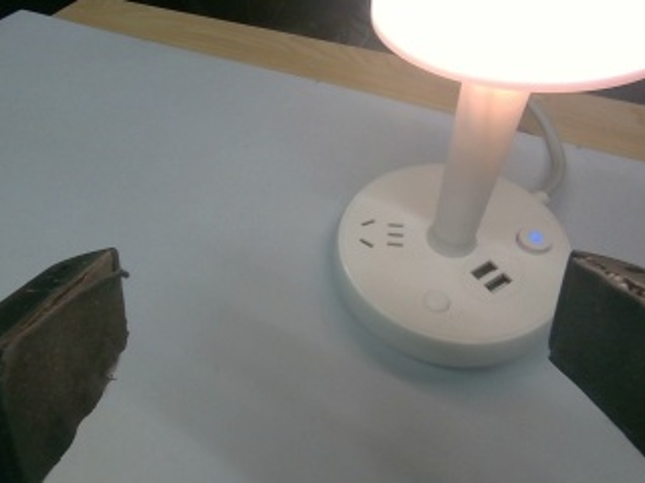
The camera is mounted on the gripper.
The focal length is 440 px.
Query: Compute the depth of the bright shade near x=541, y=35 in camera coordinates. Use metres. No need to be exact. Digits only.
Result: 0.11
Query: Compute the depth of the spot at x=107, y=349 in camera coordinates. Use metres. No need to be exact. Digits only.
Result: 0.08
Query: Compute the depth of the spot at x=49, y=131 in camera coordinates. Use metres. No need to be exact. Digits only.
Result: 0.34
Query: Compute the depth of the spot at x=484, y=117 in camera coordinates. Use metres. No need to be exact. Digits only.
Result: 0.16
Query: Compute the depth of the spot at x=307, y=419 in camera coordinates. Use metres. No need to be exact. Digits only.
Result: 0.20
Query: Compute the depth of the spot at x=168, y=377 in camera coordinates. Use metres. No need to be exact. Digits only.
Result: 0.21
